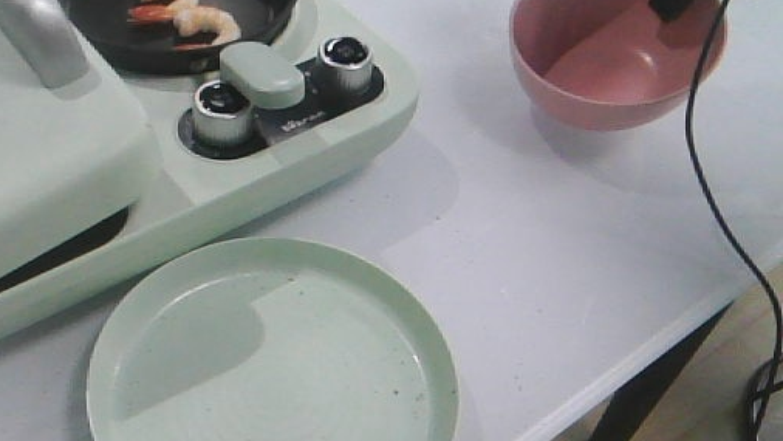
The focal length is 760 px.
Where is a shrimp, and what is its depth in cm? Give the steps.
Location: (228, 30)
Endpoints: (177, 28), (237, 25)
Apparent size = sqrt((237 - 177)^2 + (28 - 25)^2) = 60 px
Real size: about 3.7 cm
Distance from the camera = focal length * real size / apparent size = 760 * 3.7 / 60 = 46.9 cm
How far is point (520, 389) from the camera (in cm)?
40.8
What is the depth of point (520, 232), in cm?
47.4
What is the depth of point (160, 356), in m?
0.398
